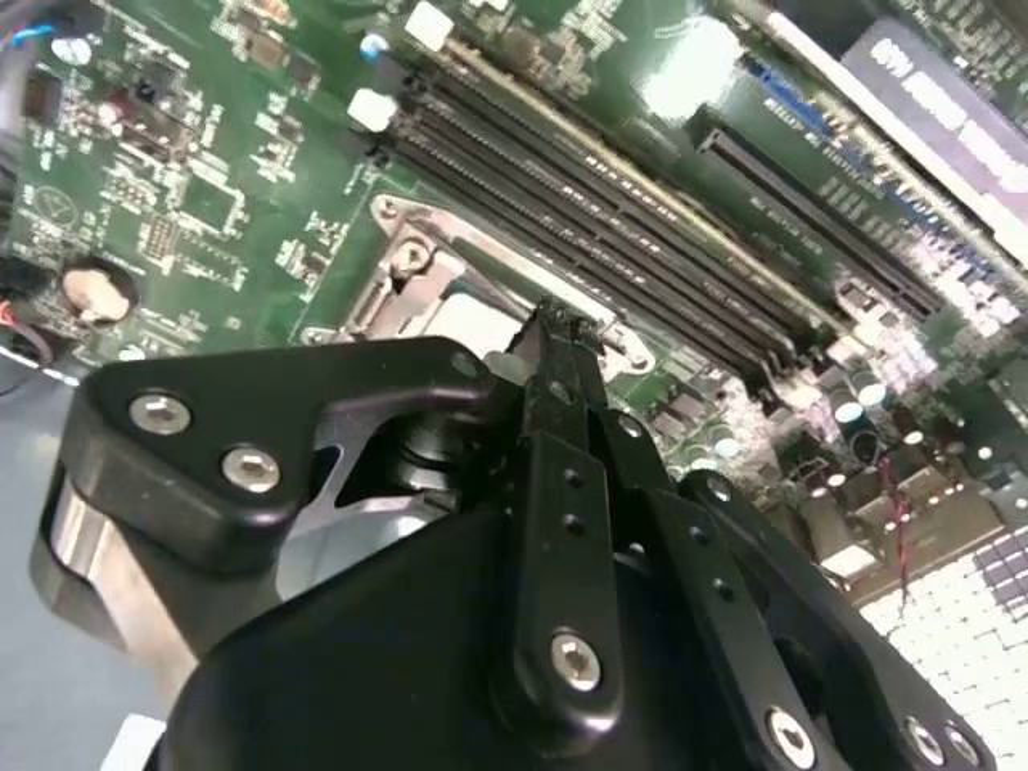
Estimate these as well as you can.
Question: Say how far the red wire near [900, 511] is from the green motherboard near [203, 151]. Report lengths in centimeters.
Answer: 25.2 cm

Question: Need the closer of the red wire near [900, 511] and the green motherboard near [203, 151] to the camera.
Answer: the green motherboard

